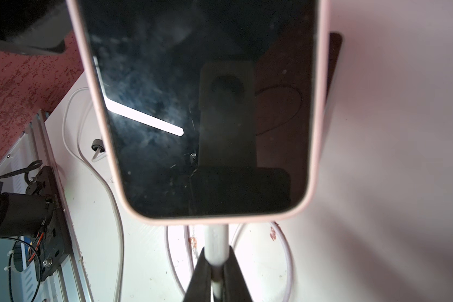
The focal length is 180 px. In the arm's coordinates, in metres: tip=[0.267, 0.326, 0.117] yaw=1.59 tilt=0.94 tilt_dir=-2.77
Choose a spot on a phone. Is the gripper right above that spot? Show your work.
Phone: pixel (188, 111)
Spot straight below the gripper: (259, 247)
Gap right in the picture ≈ 0.014 m (measured parallel to the ground, though from here the point appears left of the landing spot)
Gap up in the picture ≈ 0.046 m
Picture right, in the arm's axes = (cos(yaw), sin(yaw)) = (cos(1.59), sin(1.59)) = (-0.019, 1.000)
Picture up, in the arm's axes = (-sin(yaw), cos(yaw)) = (-1.000, -0.019)
Move = gap right · picture right + gap up · picture up = 0.014 · (-0.019, 1.000) + 0.046 · (-1.000, -0.019) = (-0.046, 0.013) m
Goal = tip + move = (0.267, 0.326) + (-0.046, 0.013) = (0.221, 0.339) m
Distance to move = √((-0.046)² + 0.013²) = 0.048 m
Lined up (within 0.02 m)? 0.048 ≥ 0.02, so no
